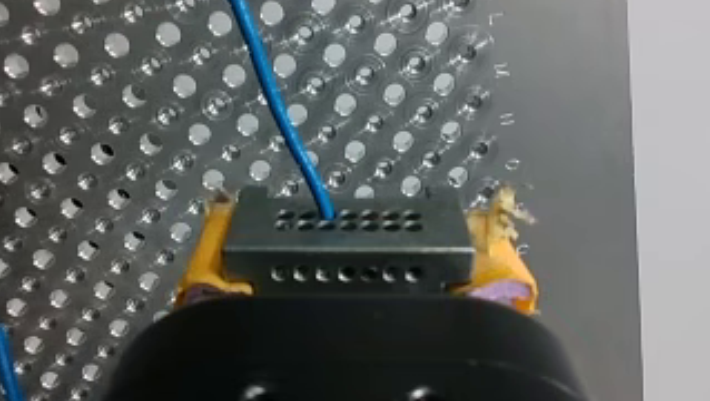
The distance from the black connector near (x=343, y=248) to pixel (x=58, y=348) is 238mm.
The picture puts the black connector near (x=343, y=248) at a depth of 116mm.
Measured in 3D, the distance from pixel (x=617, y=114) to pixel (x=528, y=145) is 37mm.
